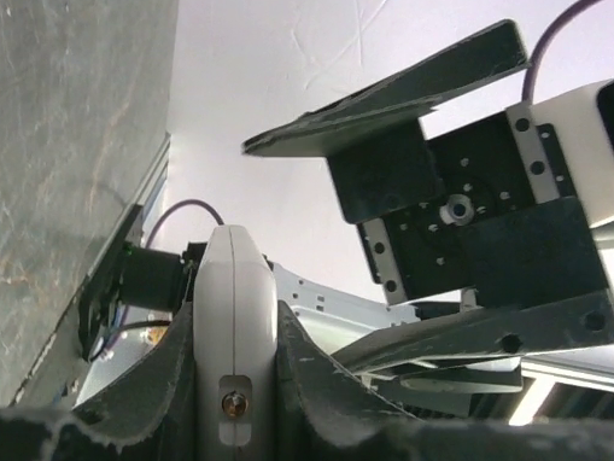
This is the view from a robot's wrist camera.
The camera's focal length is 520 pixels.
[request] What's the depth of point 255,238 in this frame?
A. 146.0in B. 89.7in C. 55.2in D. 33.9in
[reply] D. 33.9in
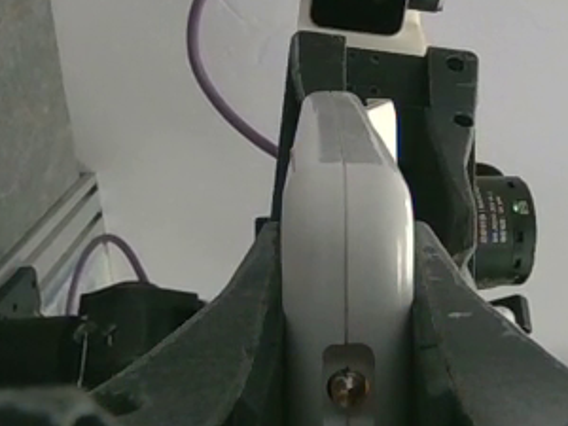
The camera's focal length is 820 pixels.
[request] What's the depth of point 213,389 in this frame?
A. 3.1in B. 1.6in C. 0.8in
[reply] A. 3.1in
